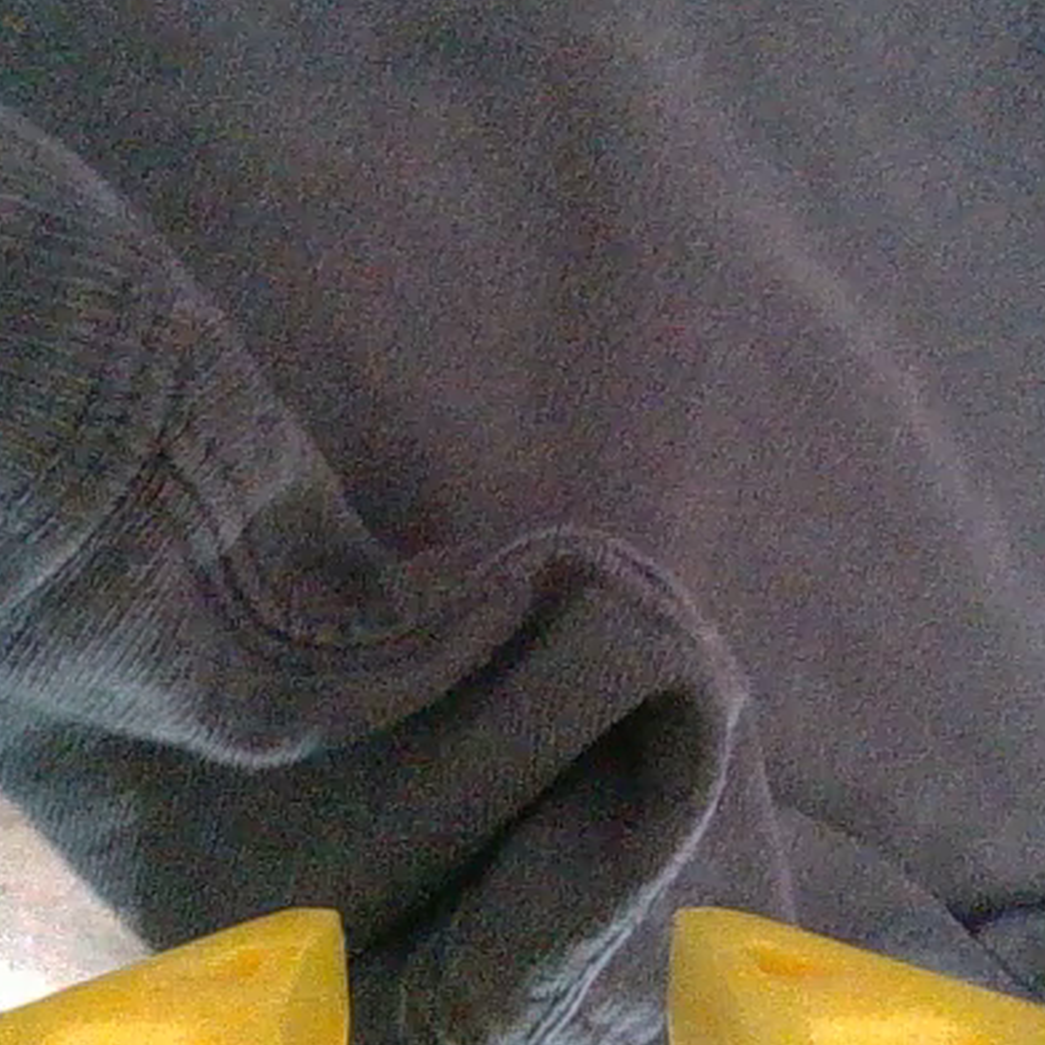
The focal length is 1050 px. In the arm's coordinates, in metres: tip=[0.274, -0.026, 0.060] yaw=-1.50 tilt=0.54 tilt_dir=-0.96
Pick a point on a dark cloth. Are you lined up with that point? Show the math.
Dark cloth: pixel (542, 806)
Spot straight below the gripper: (414, 868)
Offset right in the image: about 0.015 m
Offset up in the image: about 0.004 m
Image right, in the arm's axes = (cos(yaw), sin(yaw)) = (cos(-1.50), sin(-1.50)) = (0.071, -0.997)
Image up, in the arm's axes = (-sin(yaw), cos(yaw)) = (0.997, 0.071)
Move = offset right * image right + offset up * image up = 0.015 * (0.071, -0.997) + 0.004 * (0.997, 0.071) = (0.005, -0.015) m
Target = tip + move = (0.274, -0.026) + (0.005, -0.015) = (0.279, -0.041) m
Distance to move = sqrt(0.005^2 + (-0.015)^2) = 0.016 m
Lined up (within 0.02 m)? 0.016 < 0.02, so yes
